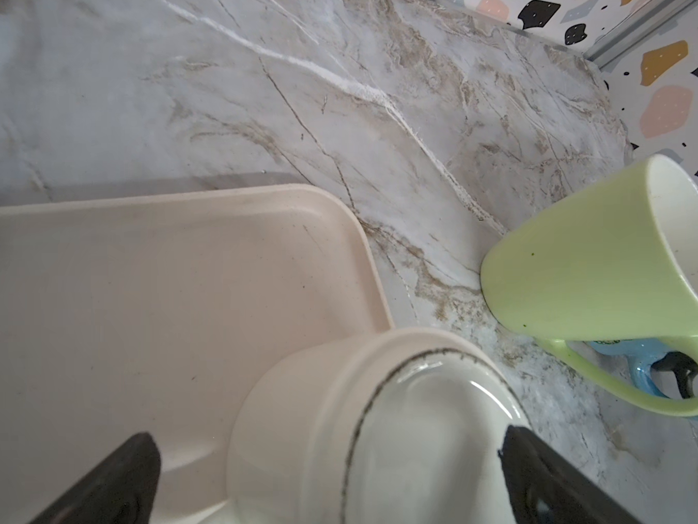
(1) How far forward until the jaws are level with the handle @ (692, 345), in centimeters?
Solution: Approx. 6.0 cm.
(2) Distance between end-effector fingertips and the white mug @ (371, 424), in centimeters?
Solution: I'd put it at 2.2 cm.
